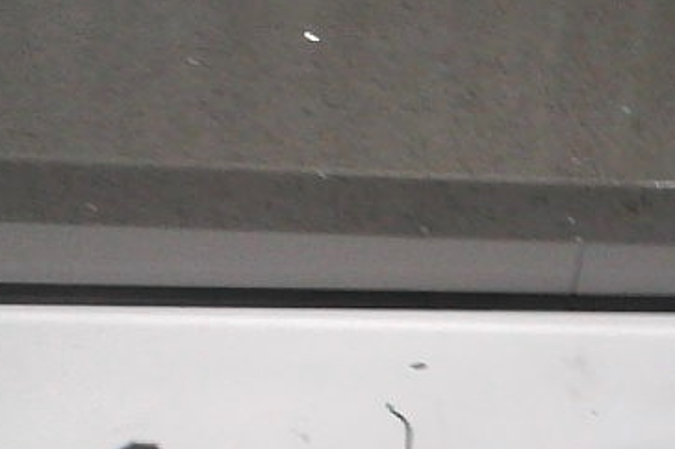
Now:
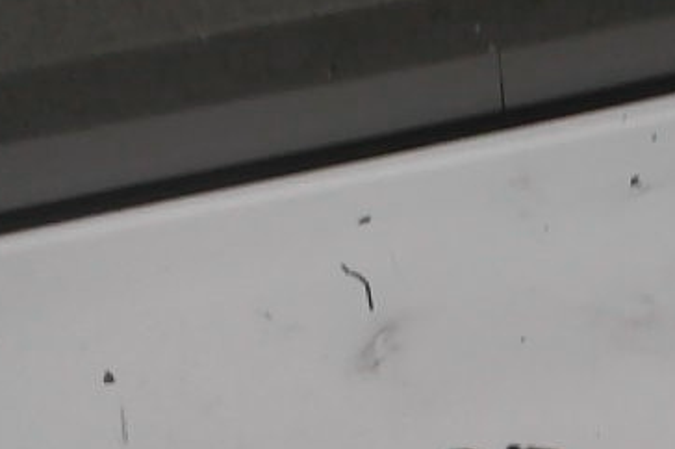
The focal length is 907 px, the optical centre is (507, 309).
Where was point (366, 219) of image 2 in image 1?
[420, 365]
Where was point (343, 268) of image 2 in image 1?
[388, 406]
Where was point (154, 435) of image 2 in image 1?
out of view
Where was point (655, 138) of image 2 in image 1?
out of view
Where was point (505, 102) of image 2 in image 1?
[575, 288]
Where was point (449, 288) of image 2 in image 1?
out of view
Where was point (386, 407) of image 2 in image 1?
out of view
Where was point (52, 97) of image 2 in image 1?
[168, 196]
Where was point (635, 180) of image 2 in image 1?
out of view
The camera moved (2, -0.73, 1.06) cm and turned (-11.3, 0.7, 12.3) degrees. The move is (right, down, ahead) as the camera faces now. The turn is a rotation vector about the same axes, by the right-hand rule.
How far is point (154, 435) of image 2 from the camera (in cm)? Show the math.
In image 1: out of view, so can't triangulate
Depth ≈ 41.0 cm
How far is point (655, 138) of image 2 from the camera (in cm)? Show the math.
In image 1: out of view, so can't triangulate
Depth ≈ 50.8 cm
